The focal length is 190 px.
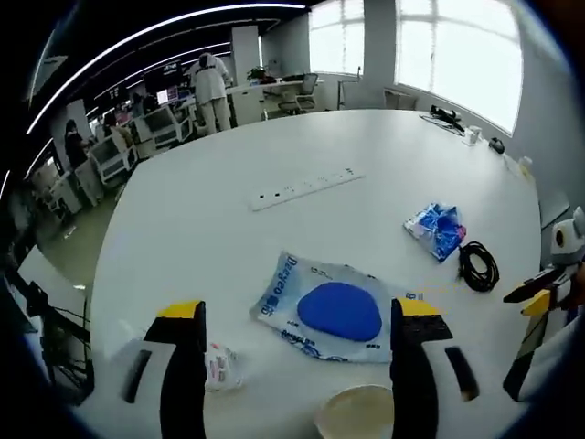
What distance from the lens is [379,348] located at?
0.18 meters

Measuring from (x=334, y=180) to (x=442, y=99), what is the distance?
2.36m

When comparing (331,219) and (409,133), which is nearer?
(331,219)

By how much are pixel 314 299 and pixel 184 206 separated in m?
0.36

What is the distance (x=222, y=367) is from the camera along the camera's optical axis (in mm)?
116

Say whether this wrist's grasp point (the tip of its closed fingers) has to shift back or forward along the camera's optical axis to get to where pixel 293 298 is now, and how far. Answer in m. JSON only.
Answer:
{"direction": "forward", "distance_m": 0.111}

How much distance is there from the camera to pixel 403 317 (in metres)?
0.08

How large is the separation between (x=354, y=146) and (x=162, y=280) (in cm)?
62.9

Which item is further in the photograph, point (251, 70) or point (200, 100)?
point (251, 70)

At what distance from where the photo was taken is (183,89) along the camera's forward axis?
2.23 m

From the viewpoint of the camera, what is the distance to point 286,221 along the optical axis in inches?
13.85

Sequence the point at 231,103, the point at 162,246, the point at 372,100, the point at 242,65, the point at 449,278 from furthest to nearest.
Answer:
1. the point at 242,65
2. the point at 231,103
3. the point at 372,100
4. the point at 162,246
5. the point at 449,278

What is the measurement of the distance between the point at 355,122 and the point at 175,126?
215.8cm

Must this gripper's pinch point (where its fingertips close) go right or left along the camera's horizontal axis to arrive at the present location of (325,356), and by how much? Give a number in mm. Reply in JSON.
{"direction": "right", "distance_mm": 35}

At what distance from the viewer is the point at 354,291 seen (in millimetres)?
237

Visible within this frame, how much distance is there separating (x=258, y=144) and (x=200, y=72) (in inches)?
81.67

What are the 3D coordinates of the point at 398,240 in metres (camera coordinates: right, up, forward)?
(0.177, -0.040, 0.309)

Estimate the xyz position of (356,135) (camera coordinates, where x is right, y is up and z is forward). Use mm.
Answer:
(220, 306, 655)

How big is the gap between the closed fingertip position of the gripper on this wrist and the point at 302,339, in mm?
121

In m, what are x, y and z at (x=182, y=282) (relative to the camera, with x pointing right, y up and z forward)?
(-0.191, -0.106, 0.264)

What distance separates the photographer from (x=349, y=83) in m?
1.27

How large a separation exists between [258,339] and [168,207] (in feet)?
1.25

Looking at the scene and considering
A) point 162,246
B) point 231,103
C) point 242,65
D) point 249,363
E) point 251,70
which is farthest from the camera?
point 242,65

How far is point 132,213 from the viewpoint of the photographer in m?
0.40

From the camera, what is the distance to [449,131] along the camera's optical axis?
87.3 cm

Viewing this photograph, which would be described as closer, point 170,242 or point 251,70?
point 170,242

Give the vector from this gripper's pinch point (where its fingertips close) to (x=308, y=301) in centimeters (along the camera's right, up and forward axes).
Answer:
(1.6, -5.7, 10.7)
